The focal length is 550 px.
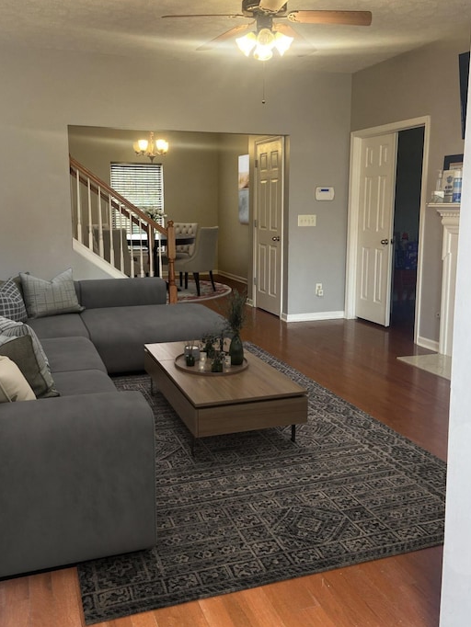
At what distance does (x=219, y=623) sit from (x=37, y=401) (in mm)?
1023

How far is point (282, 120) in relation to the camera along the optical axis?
6172 mm

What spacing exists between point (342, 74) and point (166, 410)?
460 centimetres

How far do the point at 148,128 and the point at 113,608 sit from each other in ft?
15.6

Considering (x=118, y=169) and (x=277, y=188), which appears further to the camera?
(x=118, y=169)

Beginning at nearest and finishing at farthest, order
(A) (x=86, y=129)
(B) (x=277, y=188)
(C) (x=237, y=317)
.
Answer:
(C) (x=237, y=317) < (B) (x=277, y=188) < (A) (x=86, y=129)

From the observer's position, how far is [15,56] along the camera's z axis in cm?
506

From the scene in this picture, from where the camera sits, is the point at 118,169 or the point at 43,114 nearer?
the point at 43,114

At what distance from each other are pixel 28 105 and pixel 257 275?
355 cm

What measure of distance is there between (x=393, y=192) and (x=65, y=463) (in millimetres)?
4930

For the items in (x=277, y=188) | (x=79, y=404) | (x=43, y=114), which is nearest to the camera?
(x=79, y=404)

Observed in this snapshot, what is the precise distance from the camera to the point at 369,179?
6327 millimetres

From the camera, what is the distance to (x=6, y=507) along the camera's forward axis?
1.95 metres

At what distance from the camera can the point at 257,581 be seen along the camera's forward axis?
6.80 feet

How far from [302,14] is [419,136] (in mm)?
3608

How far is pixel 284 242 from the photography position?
6.63m

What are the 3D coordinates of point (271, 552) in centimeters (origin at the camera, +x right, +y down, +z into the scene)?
(14, 95, 224)

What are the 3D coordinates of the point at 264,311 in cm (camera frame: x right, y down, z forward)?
(38, -3, 725)

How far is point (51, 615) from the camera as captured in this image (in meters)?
1.89

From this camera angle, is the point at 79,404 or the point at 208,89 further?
the point at 208,89

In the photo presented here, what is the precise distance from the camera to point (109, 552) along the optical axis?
6.97 feet

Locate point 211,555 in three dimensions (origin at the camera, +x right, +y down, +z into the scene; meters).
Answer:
(-0.10, 0.96, 2.22)

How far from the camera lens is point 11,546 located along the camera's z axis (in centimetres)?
198
